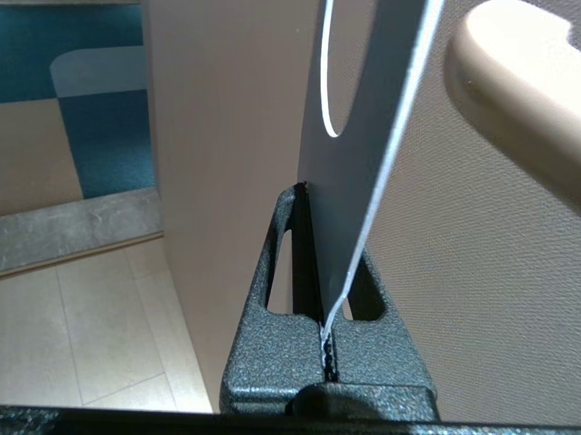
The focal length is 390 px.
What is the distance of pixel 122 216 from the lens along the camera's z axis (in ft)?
4.265

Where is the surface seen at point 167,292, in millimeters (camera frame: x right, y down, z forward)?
(-372, 223, 1151)

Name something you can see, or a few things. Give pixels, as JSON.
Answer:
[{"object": "handle", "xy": [535, 114]}, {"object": "sign", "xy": [359, 169]}]

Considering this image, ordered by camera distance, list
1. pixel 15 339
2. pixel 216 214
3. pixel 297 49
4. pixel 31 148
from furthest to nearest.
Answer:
pixel 31 148 > pixel 15 339 > pixel 216 214 > pixel 297 49

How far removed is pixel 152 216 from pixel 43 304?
428 millimetres

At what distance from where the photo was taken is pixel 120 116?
5.584ft

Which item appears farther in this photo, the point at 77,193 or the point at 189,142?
the point at 77,193

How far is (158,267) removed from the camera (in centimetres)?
120.2

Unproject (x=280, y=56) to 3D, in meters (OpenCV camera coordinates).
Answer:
(-0.009, -0.124, 0.300)

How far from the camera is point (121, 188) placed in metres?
1.406

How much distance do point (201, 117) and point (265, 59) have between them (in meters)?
0.236

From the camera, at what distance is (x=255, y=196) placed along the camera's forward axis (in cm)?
39.9

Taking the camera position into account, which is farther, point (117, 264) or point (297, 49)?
point (117, 264)

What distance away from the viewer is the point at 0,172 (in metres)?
1.345

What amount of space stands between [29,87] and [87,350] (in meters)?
1.383

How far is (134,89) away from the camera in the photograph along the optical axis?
186.5 cm

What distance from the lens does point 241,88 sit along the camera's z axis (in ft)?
1.251

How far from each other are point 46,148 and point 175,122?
106.8 cm
